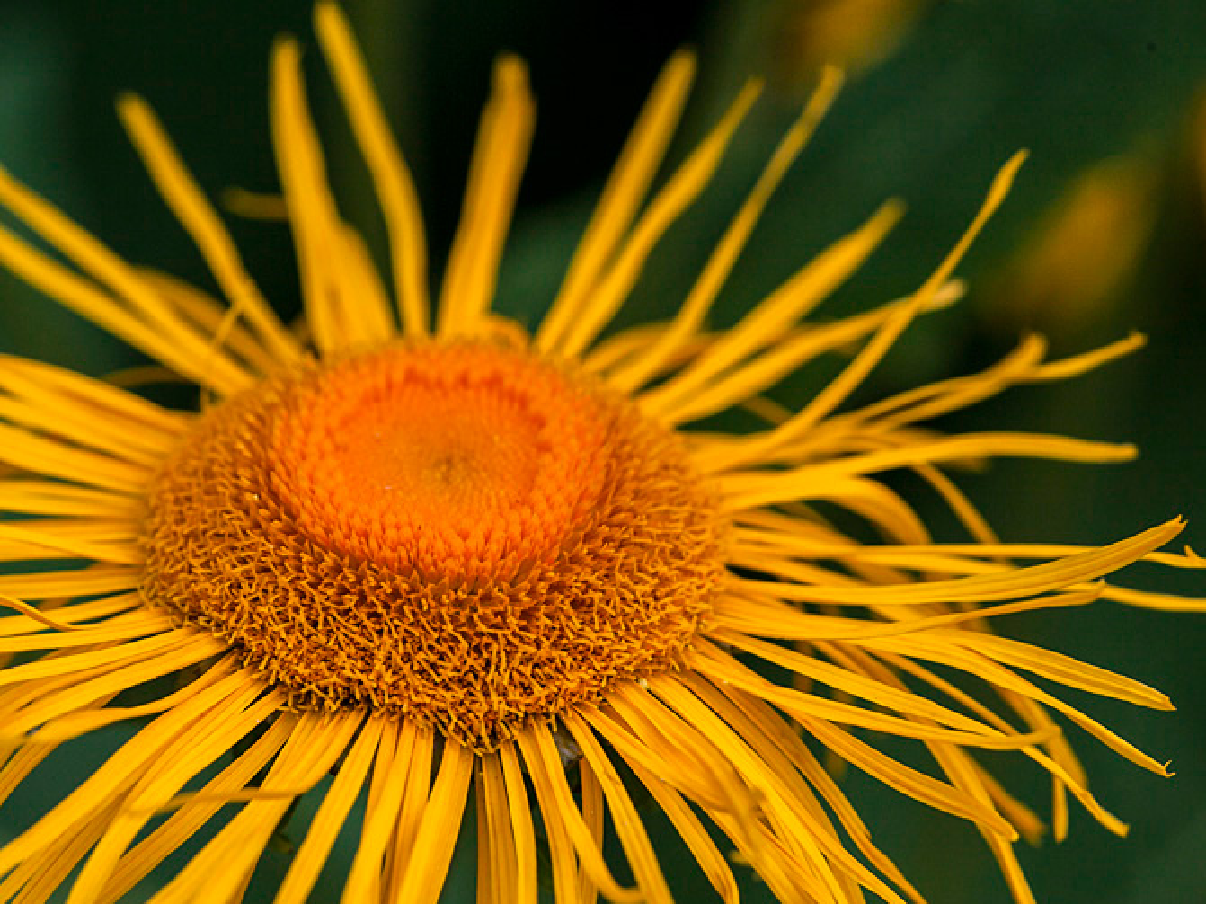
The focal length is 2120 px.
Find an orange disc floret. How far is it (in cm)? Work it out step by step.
Location: (435, 536)
Opposite edges: (150, 514), (721, 563)
Size in the image = sqrt((721 - 150)**2 + (563 - 514)**2) = 573 px
Real size ~ 3.1 cm
Depth = focal length * real size / size in the image = 2120 * 3.1 / 573 = 11.5 cm
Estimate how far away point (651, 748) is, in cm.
10.9
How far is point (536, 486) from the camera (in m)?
0.116
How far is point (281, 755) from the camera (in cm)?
10.8
